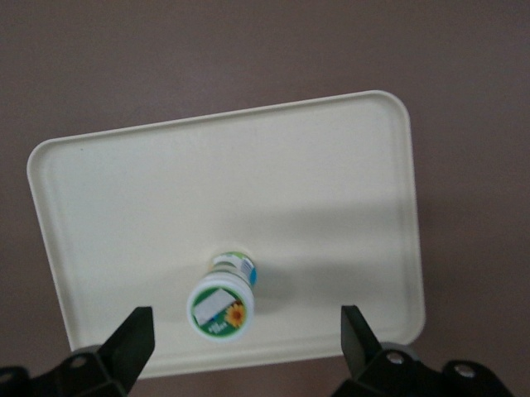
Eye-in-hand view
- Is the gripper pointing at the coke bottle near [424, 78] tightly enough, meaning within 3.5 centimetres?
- I'd need a view that shows the coke bottle, and this one doesn't.
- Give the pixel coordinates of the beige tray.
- [248, 181]
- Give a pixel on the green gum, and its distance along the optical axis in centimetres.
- [221, 304], 25.2 centimetres
